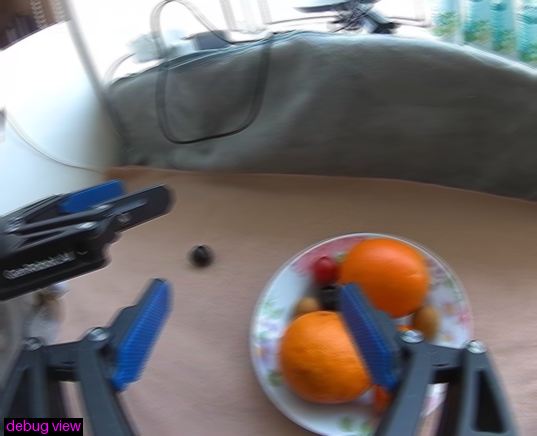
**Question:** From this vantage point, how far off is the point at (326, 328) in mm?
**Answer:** 140

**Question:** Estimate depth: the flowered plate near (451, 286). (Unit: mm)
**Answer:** 171

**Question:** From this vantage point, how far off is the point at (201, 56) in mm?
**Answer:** 263

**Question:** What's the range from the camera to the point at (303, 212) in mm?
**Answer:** 309

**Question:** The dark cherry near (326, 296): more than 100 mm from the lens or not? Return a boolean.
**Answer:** True

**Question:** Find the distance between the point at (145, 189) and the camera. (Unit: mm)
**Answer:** 137

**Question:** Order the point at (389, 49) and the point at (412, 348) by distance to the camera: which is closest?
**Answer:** point at (412, 348)

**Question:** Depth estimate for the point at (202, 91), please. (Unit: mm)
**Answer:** 290

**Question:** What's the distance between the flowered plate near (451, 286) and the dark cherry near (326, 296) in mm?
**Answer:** 114

